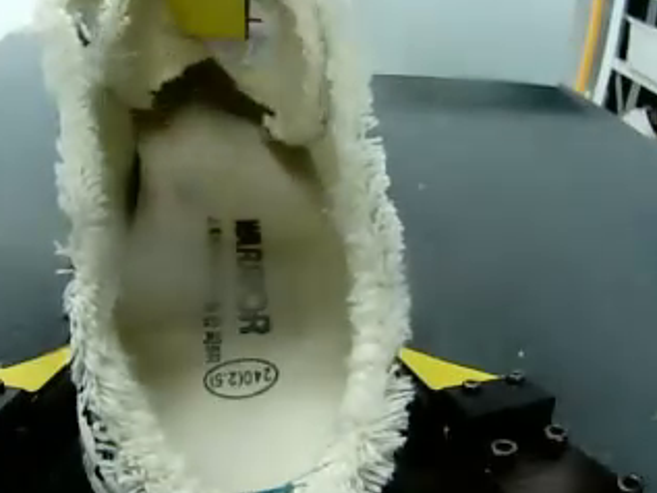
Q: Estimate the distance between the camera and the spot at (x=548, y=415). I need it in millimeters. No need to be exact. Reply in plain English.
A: Somewhere near 78 mm.
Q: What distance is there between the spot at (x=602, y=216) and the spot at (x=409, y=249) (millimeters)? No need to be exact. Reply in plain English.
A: approx 141 mm
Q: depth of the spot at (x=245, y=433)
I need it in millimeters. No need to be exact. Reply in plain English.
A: It's 84 mm away.
